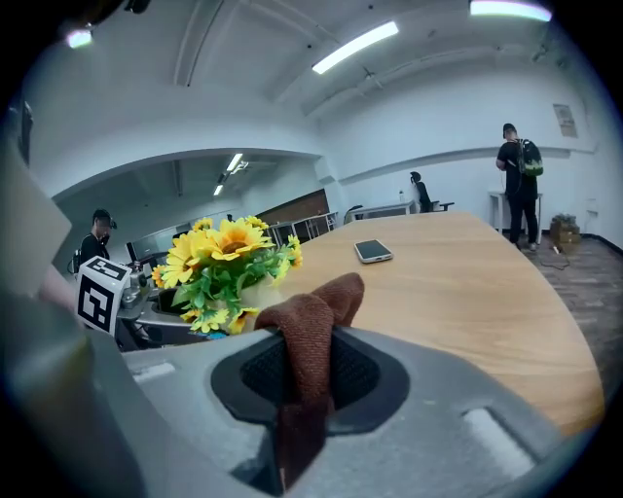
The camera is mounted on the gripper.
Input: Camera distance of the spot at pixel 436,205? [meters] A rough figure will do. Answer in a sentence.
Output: The spot at pixel 436,205 appears at a camera distance of 2.1 m.
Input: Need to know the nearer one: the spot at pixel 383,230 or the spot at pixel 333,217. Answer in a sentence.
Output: Of the two, the spot at pixel 383,230 and the spot at pixel 333,217, the one nearest the camera is the spot at pixel 383,230.
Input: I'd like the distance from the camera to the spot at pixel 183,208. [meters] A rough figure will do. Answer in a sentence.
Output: The z-distance from the camera to the spot at pixel 183,208 is 4.6 m.
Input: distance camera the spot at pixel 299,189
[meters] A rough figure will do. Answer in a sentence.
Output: The spot at pixel 299,189 is at a depth of 4.2 m.
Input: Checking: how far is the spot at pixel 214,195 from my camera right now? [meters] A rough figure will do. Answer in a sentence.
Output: The distance between the lens and the spot at pixel 214,195 is 5.3 m.
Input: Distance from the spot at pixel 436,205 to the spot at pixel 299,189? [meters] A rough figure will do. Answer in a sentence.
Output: The straight-line distance between the spot at pixel 299,189 and the spot at pixel 436,205 is 3.5 m.
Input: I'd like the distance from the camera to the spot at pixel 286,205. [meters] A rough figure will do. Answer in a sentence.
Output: The spot at pixel 286,205 is at a depth of 4.8 m.
